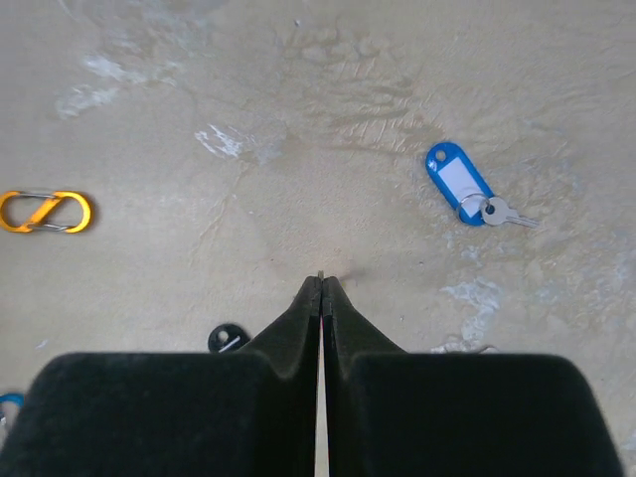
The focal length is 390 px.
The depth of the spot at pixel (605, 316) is 21 cm.
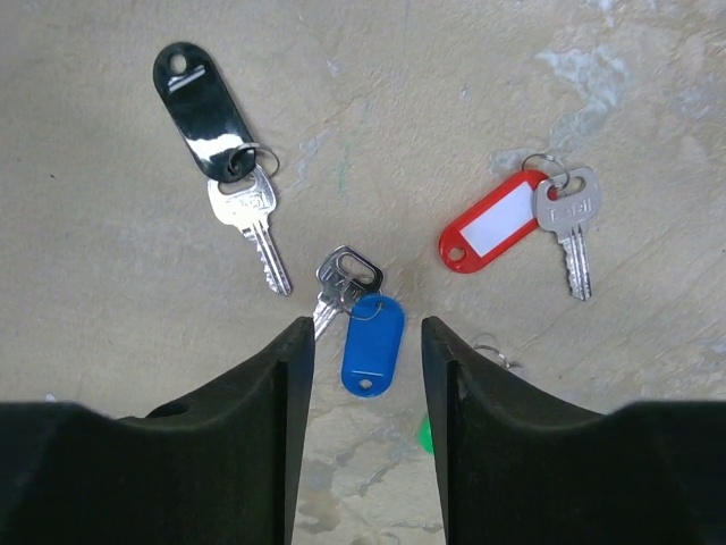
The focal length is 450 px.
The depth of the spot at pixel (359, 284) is 18 cm.
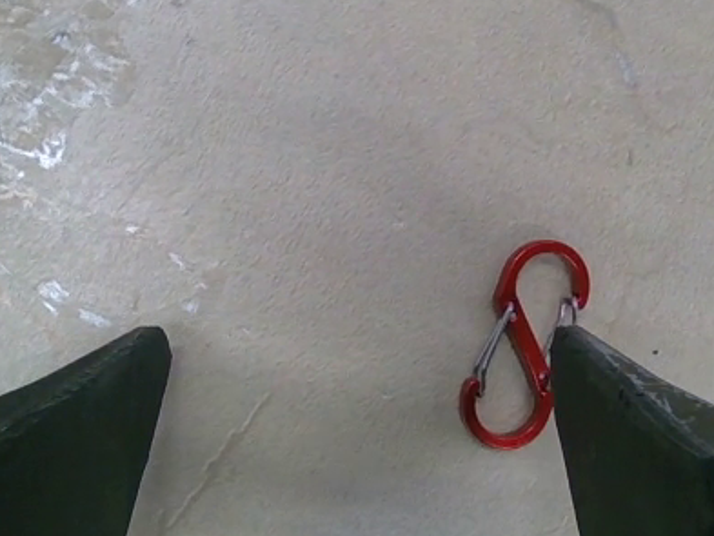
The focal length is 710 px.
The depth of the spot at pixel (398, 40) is 17 cm.
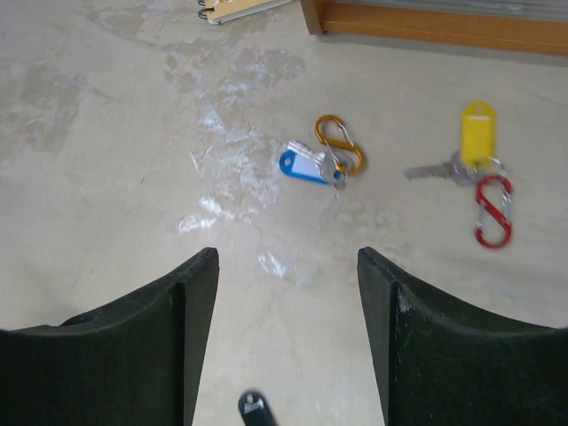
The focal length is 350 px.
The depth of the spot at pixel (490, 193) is 24 cm.
